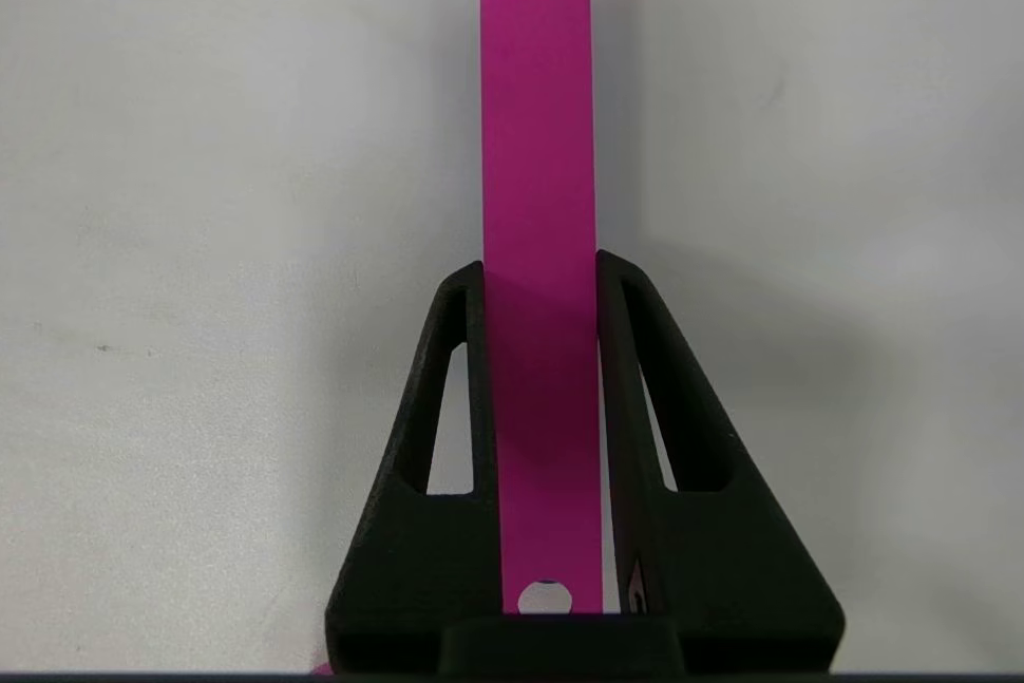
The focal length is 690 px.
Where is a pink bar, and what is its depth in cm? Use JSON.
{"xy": [535, 19], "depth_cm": 11.9}
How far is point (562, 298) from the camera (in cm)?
12.0
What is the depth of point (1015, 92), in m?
0.133
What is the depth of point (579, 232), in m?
0.119
